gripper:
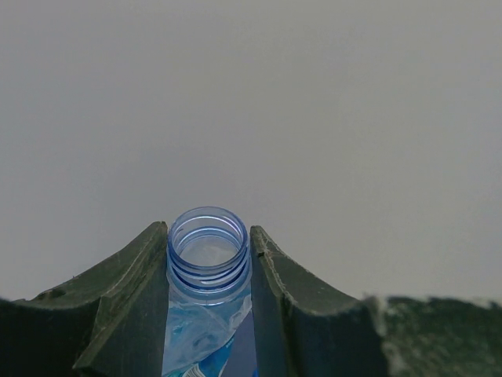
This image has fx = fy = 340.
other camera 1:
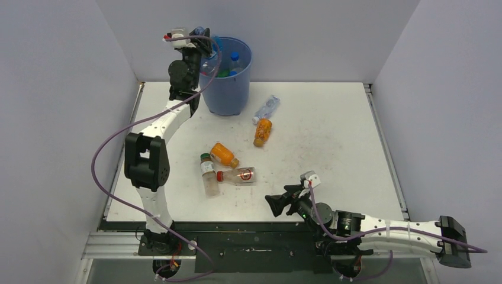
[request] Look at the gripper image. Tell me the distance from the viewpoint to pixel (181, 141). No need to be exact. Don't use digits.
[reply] Thirty-one centimetres
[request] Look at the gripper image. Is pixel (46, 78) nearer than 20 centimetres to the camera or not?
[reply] No
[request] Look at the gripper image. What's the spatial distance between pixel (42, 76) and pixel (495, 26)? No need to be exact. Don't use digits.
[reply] Forty-three centimetres
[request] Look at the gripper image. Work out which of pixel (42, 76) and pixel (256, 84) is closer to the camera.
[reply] Pixel (42, 76)
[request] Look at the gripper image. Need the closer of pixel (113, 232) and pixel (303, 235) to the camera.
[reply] Pixel (113, 232)
